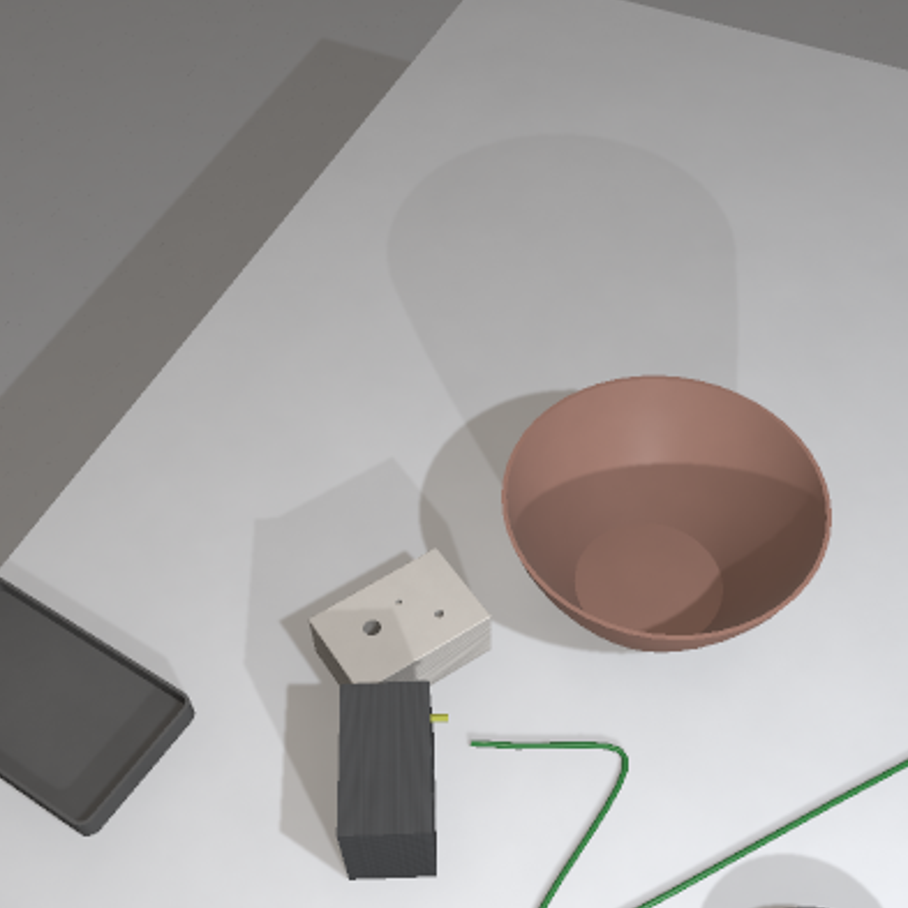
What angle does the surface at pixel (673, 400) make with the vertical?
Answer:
19 degrees
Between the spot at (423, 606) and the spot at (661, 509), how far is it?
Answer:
19.2cm
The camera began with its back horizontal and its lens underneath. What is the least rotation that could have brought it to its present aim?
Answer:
39 degrees
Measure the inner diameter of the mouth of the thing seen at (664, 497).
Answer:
19.8cm
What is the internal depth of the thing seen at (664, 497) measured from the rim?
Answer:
9.9cm
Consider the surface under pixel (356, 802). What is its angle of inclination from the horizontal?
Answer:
0 degrees
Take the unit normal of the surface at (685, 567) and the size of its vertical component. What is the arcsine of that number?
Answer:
90 degrees
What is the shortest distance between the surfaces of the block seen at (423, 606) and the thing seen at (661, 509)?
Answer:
3.9cm
